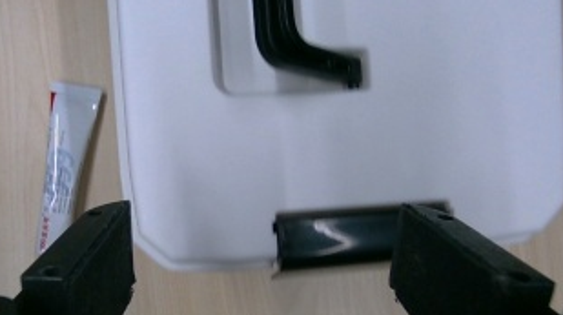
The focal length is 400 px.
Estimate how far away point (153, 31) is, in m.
0.14
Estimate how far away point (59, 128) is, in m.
0.27
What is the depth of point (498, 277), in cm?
6.7
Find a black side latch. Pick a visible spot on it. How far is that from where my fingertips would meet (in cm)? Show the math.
Where the fingertips would meet: at (254, 219), depth ≈ 11.2 cm
Black side latch: at (347, 235), depth ≈ 15.1 cm
Forward = object depth − fingertip depth = 15.1 − 11.2 = 3.9 cm
Right of the fingertips ≈ 3.8 cm
Down from the fingertips ≈ 0.8 cm
Distance = √(forward² + right² + down²) = √(3.9² + 3.8² + 0.8²) = 5.5 cm
